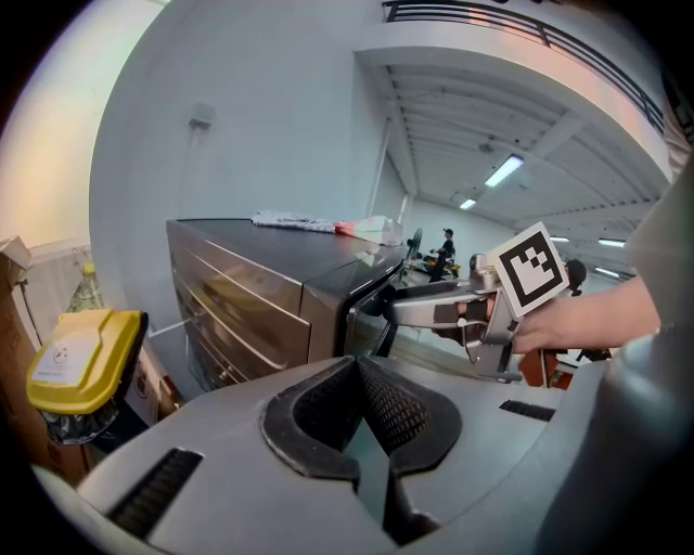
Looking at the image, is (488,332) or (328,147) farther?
(328,147)

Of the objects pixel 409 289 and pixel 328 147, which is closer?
pixel 409 289

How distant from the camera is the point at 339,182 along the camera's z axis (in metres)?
1.330

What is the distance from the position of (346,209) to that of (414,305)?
5.328 ft

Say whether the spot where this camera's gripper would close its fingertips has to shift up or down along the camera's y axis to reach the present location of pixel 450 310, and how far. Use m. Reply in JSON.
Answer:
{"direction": "up", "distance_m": 0.021}

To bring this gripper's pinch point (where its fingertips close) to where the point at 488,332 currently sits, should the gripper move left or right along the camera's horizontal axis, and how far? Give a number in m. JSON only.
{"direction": "right", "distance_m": 0.120}

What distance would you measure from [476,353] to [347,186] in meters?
1.647

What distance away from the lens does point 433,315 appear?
15.5 centimetres

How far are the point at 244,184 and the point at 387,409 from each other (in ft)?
3.053

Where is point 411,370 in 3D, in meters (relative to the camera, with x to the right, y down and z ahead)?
(0.035, 0.055, 0.087)

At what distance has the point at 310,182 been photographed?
1.026m

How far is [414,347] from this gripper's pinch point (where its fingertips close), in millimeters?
1947

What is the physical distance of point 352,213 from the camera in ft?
5.775

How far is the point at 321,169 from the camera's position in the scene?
1.065 metres

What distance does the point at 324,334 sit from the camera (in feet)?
0.398

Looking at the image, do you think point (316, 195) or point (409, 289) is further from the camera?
point (316, 195)

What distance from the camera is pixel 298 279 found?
12.5 cm

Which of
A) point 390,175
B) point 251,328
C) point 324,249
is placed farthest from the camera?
point 390,175

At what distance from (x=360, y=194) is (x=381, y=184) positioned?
112.8 cm

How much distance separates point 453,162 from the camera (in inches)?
100.69

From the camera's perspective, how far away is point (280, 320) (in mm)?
135

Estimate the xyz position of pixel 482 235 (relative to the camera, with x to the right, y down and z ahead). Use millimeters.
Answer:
(4025, -1301, 4269)

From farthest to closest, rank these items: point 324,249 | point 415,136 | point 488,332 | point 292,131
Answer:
point 415,136, point 292,131, point 324,249, point 488,332

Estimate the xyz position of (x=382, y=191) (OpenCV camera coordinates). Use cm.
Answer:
(54.5, -157.8, 278.1)

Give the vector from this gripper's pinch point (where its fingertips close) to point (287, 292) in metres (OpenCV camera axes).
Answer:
(-0.059, -0.042, 0.015)

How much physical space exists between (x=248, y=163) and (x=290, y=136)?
0.311 m

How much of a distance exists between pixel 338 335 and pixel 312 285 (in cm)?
4.2
